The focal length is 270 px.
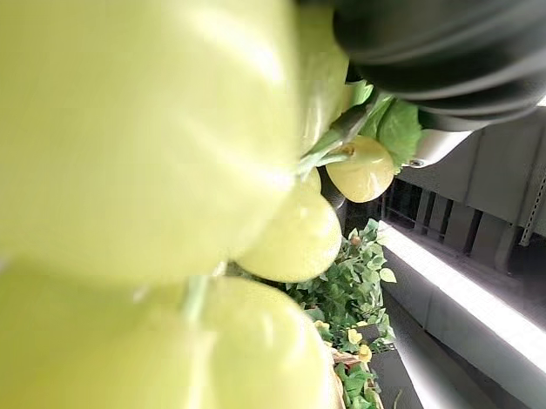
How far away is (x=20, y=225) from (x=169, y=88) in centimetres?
4.6

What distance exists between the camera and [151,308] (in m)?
0.071

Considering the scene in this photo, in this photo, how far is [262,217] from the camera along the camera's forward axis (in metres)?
0.092

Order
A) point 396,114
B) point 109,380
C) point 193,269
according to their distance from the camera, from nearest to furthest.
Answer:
point 109,380 < point 193,269 < point 396,114

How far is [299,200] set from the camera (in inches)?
3.70

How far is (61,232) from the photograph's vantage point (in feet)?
0.213

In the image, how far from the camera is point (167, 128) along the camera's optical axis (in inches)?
2.63

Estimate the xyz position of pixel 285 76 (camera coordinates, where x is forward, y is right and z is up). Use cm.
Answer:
(7.8, 0.3, 3.5)

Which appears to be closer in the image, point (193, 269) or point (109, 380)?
point (109, 380)

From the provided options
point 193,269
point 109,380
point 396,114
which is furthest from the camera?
point 396,114

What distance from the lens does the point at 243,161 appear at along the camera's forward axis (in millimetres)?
80

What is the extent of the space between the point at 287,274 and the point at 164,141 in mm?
61

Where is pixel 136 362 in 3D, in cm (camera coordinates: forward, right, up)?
(5.9, -3.0, -3.5)

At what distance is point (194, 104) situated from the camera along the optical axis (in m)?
0.069

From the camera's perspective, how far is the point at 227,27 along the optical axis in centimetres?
6.9

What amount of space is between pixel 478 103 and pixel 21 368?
11.5cm

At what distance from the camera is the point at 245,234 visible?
0.090 metres

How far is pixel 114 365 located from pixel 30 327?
2.1cm

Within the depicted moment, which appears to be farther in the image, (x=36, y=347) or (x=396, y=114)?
(x=396, y=114)

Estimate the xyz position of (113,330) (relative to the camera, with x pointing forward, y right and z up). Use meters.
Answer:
(0.065, -0.038, -0.030)

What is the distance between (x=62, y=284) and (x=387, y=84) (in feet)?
0.303

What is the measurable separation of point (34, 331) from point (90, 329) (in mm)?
11
